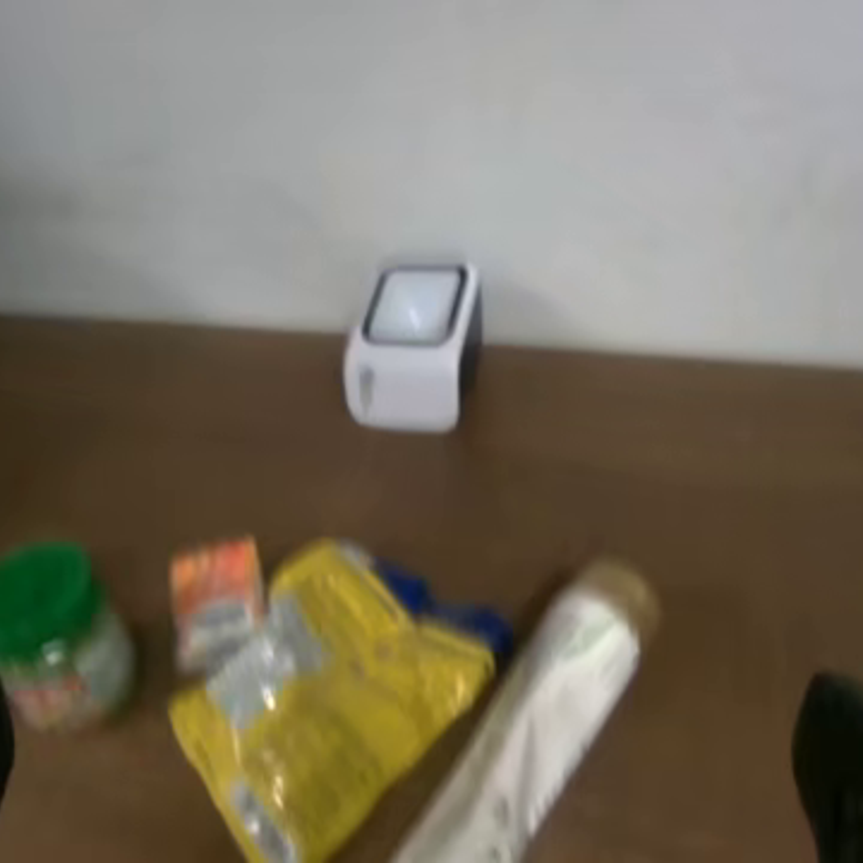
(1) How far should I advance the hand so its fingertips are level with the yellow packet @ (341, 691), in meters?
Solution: 0.217 meters from the fingertips.
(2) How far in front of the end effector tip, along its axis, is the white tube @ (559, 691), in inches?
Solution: 7.4 inches along the approach axis.
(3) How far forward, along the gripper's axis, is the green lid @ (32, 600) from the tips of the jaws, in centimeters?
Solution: About 24.0 centimeters, forward only.
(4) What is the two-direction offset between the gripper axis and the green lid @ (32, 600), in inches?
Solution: To line the gripper up with the green lid @ (32, 600) in its own frame, it should move 7.0 inches left and 6.5 inches down.
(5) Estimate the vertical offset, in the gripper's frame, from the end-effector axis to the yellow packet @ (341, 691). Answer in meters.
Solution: Shift 0.200 meters down.
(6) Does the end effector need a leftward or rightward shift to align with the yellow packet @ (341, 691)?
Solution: Hmm, left.
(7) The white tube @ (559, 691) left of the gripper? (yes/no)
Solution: No.
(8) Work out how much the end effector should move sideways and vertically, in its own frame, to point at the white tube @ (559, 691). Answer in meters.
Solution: Move the gripper 0.072 meters right and 0.172 meters down.
